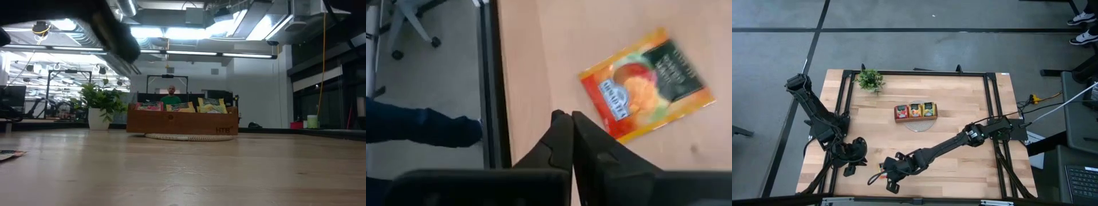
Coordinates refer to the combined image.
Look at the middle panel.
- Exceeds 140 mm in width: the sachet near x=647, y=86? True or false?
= False
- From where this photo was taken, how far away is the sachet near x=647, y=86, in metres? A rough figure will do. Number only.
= 0.18
